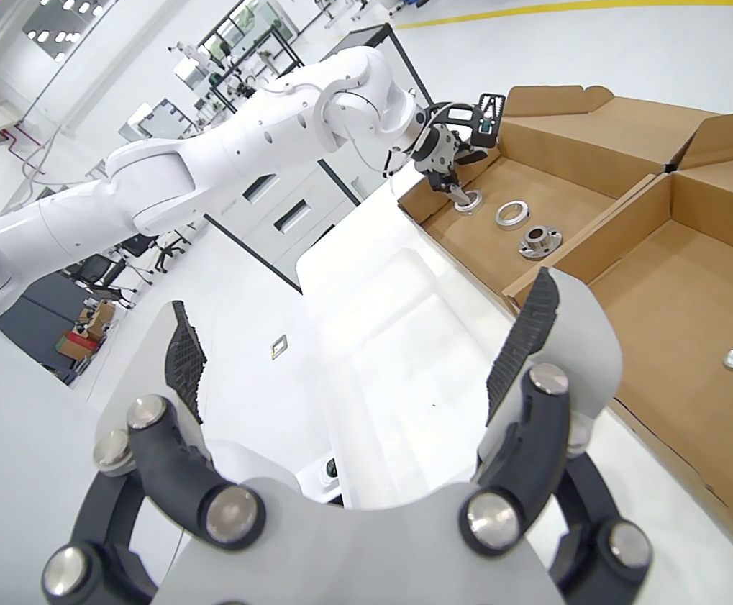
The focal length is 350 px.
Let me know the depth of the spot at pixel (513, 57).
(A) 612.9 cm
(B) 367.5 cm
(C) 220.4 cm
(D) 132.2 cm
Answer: (C)
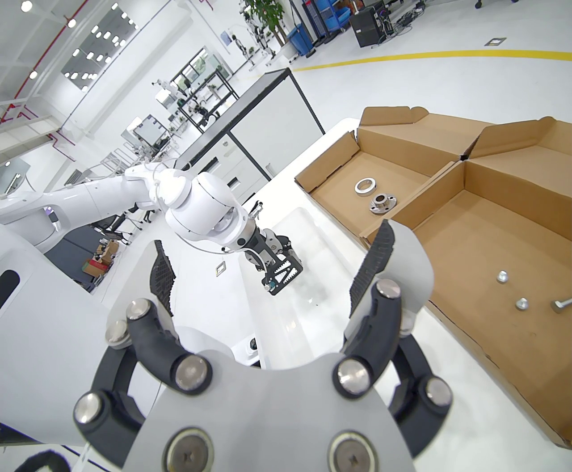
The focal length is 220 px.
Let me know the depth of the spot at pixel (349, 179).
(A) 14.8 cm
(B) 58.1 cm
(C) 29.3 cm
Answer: (B)
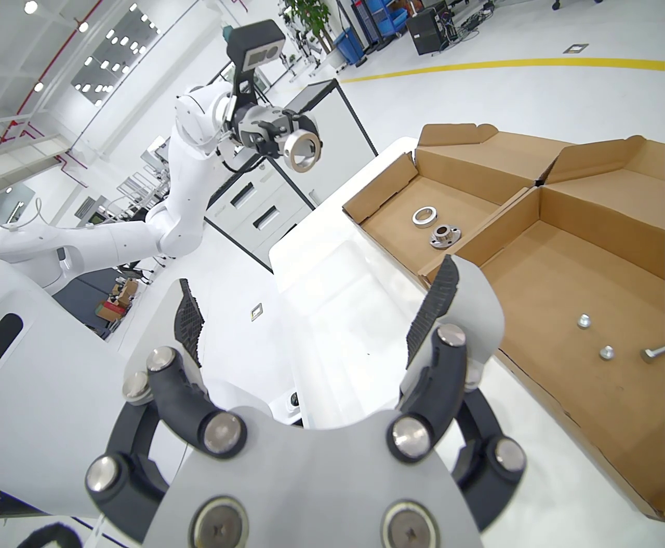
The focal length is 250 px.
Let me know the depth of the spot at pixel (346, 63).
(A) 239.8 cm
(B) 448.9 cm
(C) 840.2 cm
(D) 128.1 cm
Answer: (B)
